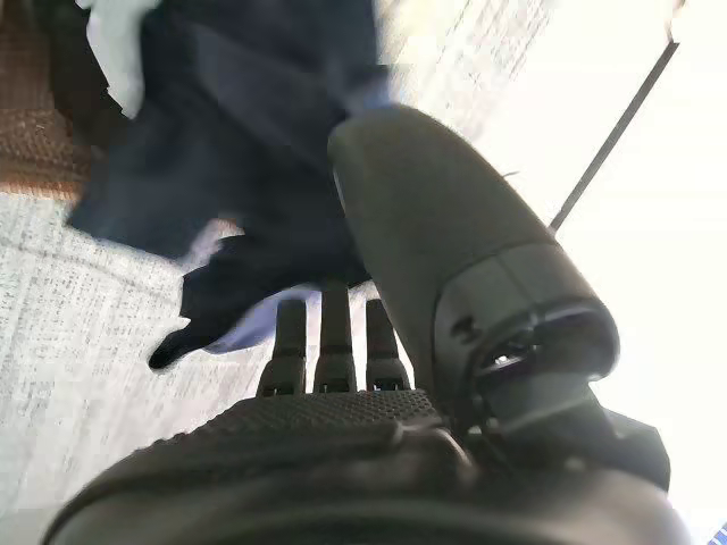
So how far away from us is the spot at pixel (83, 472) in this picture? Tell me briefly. 36.7 in or so.
